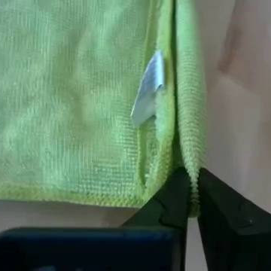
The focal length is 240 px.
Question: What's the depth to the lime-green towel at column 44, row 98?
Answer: approx. 12.8 centimeters

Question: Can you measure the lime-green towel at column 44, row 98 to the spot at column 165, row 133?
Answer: approx. 6.3 centimeters

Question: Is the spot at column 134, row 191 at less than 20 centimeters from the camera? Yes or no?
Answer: yes

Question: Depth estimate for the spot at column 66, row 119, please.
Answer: approx. 12.8 centimeters

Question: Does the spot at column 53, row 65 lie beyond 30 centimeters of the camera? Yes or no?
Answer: no

